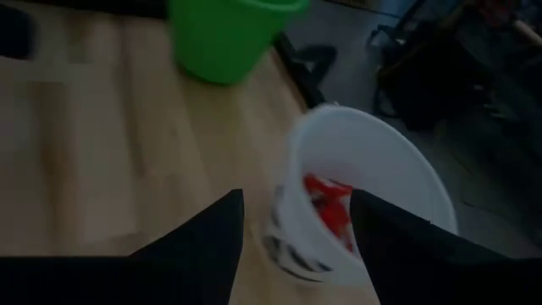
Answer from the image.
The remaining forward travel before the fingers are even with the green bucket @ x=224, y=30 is 0.211 metres.
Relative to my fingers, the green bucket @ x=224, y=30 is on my left.
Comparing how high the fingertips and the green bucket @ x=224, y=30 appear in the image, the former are lower.
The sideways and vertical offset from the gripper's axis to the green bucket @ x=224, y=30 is 0.060 metres left and 0.076 metres up.
